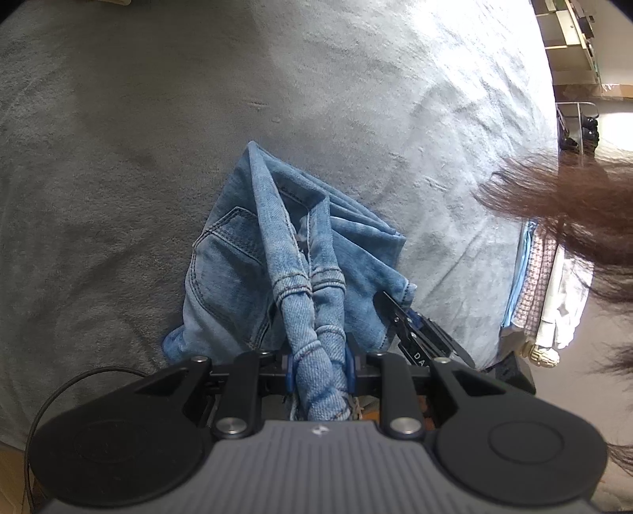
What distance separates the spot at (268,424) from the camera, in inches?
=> ~2.5 in
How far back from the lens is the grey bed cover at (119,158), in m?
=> ~0.204 m
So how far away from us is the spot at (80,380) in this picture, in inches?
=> ~8.5 in
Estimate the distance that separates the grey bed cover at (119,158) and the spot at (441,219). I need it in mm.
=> ~416 mm
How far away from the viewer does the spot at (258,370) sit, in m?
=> ~0.095 m
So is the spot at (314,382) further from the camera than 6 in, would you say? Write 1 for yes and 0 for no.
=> 0
